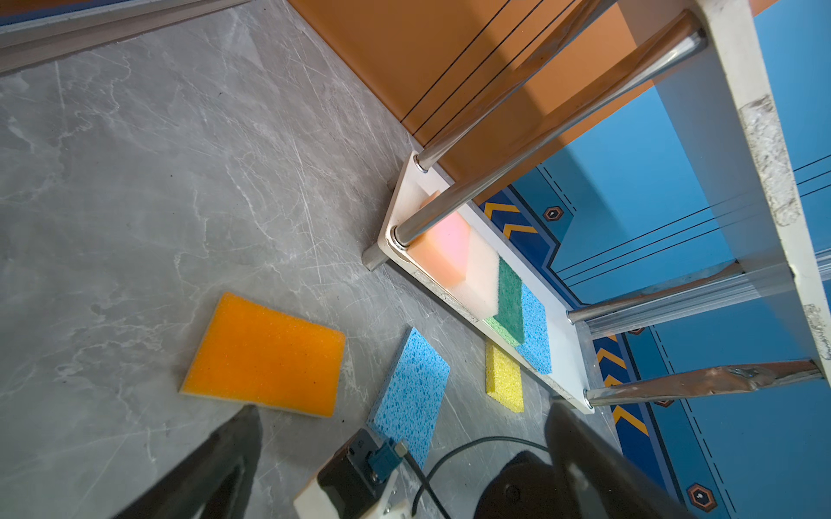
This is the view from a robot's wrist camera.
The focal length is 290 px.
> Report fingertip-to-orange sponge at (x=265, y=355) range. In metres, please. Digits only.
0.181
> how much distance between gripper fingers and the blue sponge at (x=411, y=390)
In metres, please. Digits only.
0.247
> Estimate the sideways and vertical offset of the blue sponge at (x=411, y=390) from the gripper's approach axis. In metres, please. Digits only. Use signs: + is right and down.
0.010, 0.184
